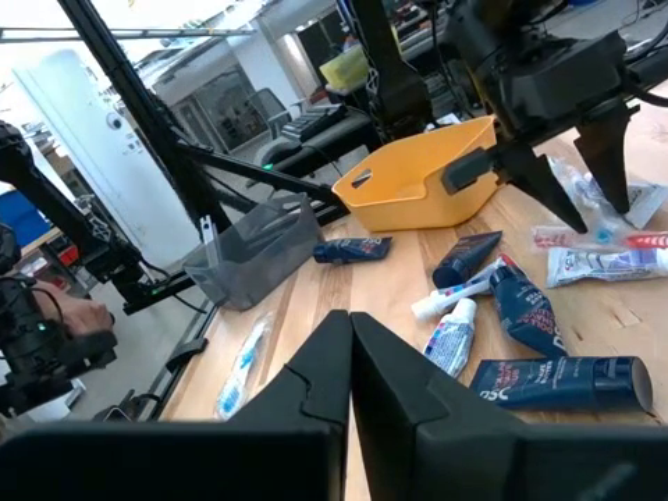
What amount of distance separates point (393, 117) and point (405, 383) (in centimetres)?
65.8

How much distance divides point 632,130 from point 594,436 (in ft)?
2.02

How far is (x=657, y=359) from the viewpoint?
27.3cm

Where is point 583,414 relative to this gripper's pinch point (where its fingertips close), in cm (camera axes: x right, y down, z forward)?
(13.9, 7.5, 15.6)

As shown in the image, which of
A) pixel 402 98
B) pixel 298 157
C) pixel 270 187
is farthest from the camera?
pixel 298 157

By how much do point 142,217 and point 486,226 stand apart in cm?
382.8

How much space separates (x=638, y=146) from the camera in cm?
49.9

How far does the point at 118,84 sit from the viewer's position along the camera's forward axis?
2.300 ft

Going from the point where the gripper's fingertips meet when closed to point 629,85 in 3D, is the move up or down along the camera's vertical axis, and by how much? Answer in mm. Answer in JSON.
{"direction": "up", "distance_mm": 140}

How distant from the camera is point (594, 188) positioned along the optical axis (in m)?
0.41

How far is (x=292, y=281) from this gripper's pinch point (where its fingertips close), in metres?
0.54

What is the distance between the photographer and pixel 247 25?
14.531 feet

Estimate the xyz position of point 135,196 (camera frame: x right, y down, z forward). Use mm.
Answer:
(-1713, -462, 3788)

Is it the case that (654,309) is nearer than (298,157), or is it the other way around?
(654,309)

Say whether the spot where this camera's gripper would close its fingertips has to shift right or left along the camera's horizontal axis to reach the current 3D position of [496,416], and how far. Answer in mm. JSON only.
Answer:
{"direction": "right", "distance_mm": 17}

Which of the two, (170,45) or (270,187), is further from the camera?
(170,45)

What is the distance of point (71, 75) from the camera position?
3381mm

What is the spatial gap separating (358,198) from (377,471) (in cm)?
59.9

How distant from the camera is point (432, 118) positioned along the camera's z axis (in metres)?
0.74

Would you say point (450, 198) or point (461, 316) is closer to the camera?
point (461, 316)

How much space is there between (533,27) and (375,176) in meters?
0.36

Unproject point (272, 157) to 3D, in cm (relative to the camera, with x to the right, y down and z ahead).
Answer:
(-17.1, -25.2, 122.5)

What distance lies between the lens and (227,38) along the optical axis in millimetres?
4422

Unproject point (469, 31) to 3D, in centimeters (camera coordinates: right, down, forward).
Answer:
(10.7, -17.4, 36.3)

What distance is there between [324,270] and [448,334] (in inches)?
11.51

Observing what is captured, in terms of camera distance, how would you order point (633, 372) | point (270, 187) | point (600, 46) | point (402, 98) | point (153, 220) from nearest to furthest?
point (633, 372) → point (600, 46) → point (402, 98) → point (270, 187) → point (153, 220)

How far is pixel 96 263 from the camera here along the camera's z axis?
84.1 centimetres
